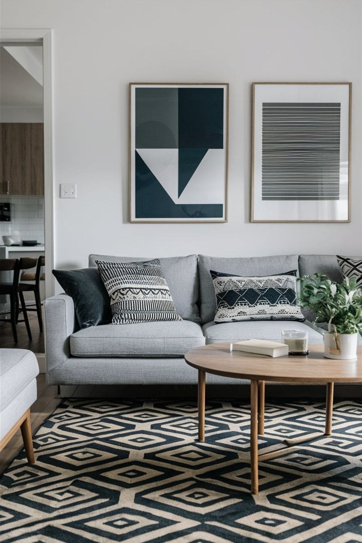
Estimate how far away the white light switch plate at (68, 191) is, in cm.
397.7
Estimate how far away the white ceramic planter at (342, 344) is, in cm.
229.9
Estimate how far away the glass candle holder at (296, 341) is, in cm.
239.1
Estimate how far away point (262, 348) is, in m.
2.365
